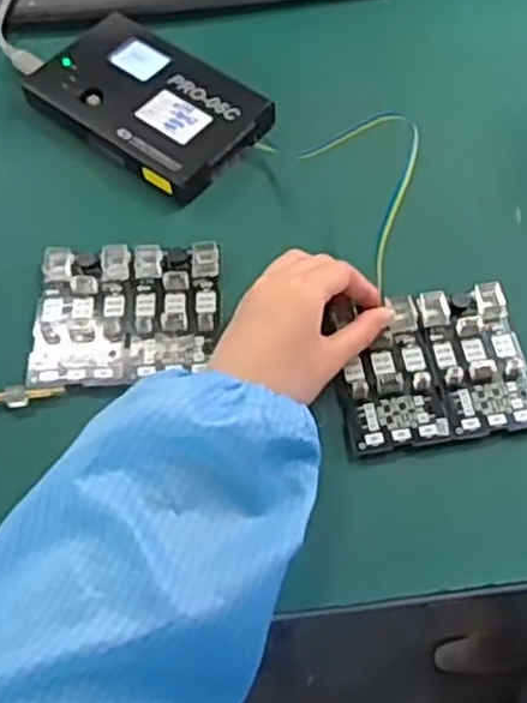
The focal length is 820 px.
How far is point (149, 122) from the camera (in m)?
0.582
